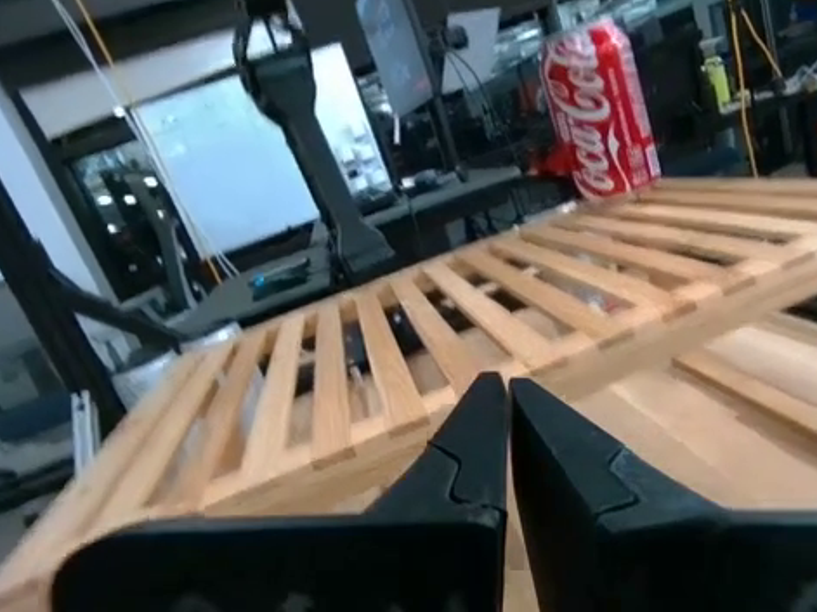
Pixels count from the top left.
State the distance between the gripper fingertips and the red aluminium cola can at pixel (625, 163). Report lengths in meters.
0.312
